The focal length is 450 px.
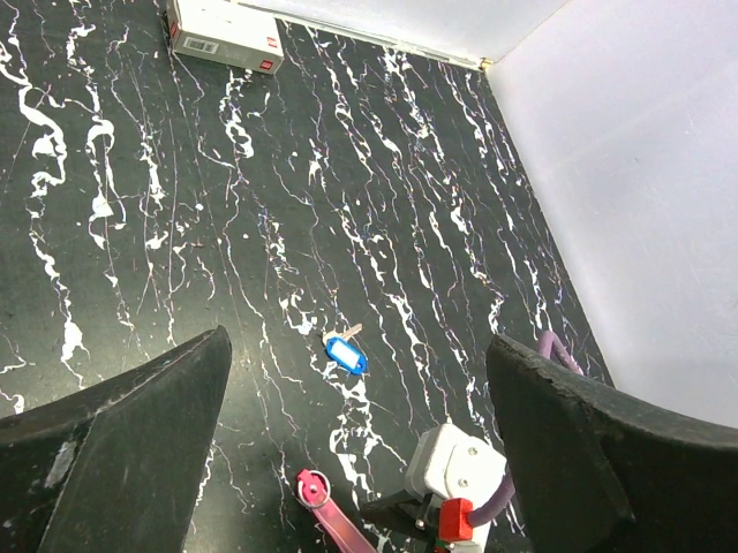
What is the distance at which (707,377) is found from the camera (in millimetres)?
674

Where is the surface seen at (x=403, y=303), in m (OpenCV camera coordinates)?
(0.048, 0.027, 0.518)

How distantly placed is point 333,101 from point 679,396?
689 mm

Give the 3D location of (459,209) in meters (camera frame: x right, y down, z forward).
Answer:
(0.141, -0.101, 0.644)

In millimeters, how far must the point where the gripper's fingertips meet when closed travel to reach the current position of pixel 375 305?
344

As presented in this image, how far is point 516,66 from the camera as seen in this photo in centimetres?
84.8

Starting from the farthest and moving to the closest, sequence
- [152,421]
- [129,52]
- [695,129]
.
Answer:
[695,129] → [129,52] → [152,421]

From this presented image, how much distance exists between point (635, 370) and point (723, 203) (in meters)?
0.289

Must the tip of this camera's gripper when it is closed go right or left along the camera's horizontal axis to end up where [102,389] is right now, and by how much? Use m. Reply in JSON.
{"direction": "left", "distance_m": 0.050}

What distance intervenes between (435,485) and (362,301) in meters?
0.264

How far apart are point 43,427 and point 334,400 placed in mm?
373

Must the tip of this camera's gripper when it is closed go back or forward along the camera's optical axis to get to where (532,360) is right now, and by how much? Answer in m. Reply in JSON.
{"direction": "back", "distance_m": 0.040}

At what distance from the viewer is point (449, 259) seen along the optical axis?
1.943 ft

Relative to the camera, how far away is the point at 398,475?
1.437ft

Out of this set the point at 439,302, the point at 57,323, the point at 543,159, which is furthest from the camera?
the point at 543,159

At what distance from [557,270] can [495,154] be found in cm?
21.8

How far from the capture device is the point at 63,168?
355mm

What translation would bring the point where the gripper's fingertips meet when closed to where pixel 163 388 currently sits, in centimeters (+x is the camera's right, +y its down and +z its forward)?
(-4.1, 0.5, -5.1)

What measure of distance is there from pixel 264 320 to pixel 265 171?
161 millimetres

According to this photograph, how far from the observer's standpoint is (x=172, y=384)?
0.103 metres

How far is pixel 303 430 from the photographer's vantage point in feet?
1.305

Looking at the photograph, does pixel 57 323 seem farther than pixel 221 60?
No

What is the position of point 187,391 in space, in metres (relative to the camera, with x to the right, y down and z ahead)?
(-0.043, 0.028, 0.112)

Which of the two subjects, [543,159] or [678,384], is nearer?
[678,384]

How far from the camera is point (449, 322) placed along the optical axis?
0.553 metres

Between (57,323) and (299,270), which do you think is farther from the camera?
(299,270)

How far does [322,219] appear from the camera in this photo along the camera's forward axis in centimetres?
49.2
